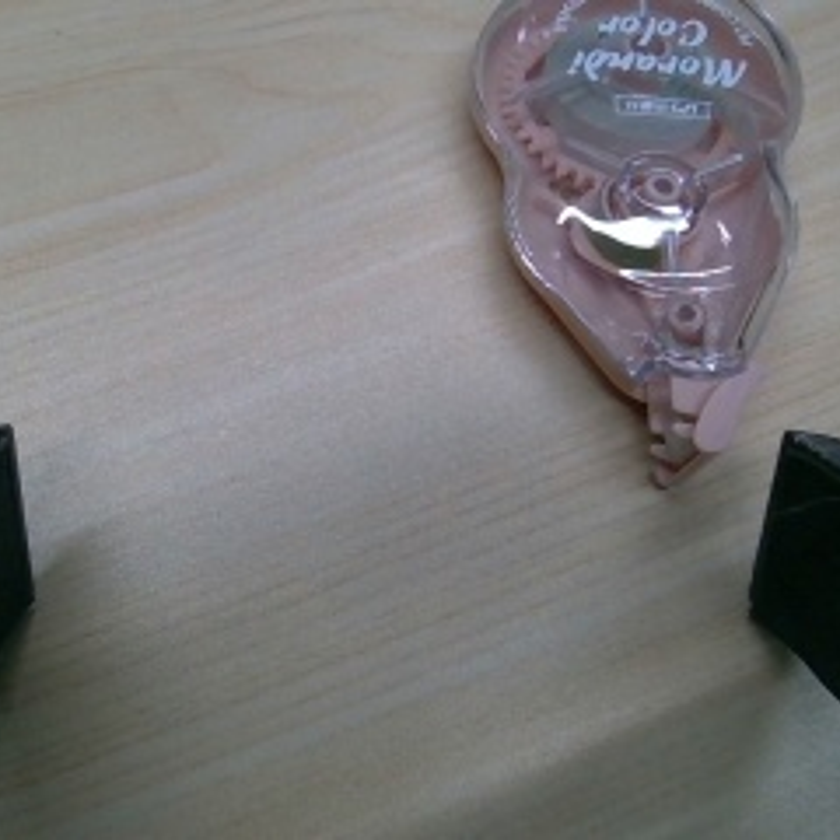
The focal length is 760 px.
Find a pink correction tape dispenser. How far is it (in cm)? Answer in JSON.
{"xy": [638, 96], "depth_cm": 12.3}
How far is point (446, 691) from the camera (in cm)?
9.4
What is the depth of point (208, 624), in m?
0.098
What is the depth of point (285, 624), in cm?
9.8
